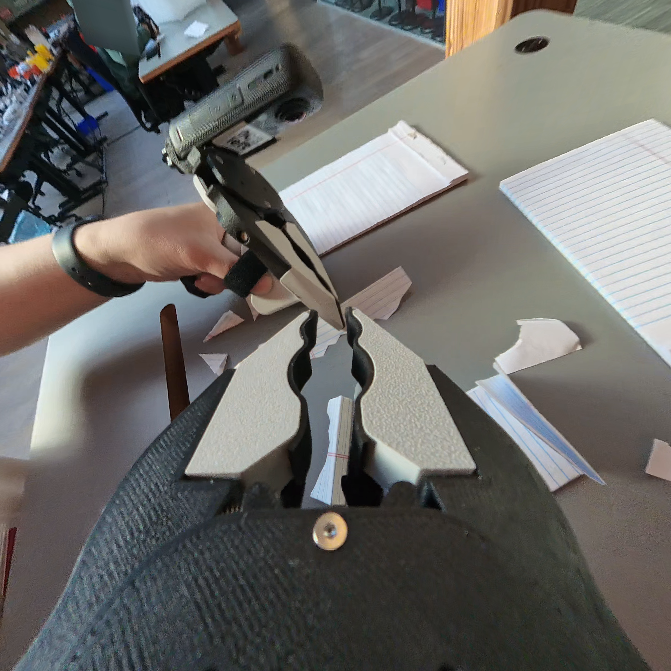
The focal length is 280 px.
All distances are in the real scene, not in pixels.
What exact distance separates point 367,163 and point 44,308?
339mm

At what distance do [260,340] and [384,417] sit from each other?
20.0 cm

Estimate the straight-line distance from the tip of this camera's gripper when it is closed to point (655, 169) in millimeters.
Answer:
281

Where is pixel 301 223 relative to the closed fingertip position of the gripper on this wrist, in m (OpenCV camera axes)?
(-0.036, -0.111, 0.157)

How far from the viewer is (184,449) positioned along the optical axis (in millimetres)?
68

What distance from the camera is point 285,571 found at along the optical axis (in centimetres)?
4.5

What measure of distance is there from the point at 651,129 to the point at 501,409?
275 mm

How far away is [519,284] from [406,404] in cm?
18.6

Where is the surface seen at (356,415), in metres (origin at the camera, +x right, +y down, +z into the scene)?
(0.006, 0.022, 0.078)

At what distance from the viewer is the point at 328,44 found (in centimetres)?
312.2

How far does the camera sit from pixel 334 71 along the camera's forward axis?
2.773 m

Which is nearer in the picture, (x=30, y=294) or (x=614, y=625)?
(x=614, y=625)

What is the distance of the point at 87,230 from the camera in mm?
207

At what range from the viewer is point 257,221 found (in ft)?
0.652

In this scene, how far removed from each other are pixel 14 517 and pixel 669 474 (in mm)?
484

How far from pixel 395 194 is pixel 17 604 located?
1.527 ft

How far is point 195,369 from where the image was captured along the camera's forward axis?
0.870 ft

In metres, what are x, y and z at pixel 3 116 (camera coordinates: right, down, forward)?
(-2.974, -1.964, 2.521)

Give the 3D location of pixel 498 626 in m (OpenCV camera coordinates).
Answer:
(0.023, 0.041, 0.040)

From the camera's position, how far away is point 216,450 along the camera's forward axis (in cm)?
6.8

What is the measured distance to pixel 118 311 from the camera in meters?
0.337

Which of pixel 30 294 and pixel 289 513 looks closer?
pixel 289 513

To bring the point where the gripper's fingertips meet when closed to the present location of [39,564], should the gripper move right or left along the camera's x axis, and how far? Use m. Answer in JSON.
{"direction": "left", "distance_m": 0.233}

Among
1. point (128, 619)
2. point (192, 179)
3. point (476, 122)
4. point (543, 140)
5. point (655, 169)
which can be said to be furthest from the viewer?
point (192, 179)

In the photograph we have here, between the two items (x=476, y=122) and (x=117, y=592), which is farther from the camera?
(x=476, y=122)

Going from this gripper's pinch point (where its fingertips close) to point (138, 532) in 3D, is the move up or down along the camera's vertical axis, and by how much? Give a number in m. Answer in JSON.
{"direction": "down", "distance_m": 0.051}

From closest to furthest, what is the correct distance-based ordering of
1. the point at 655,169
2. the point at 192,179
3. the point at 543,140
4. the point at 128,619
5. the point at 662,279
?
the point at 128,619 < the point at 662,279 < the point at 655,169 < the point at 543,140 < the point at 192,179
